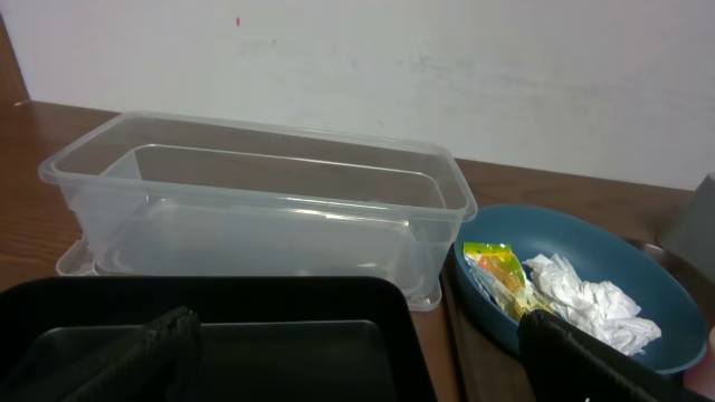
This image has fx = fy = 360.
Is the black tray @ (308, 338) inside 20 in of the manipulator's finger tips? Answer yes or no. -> yes
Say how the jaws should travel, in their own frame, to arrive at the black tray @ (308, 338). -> left: 1.5 in, then down: 5.7 in, then forward: 5.3 in
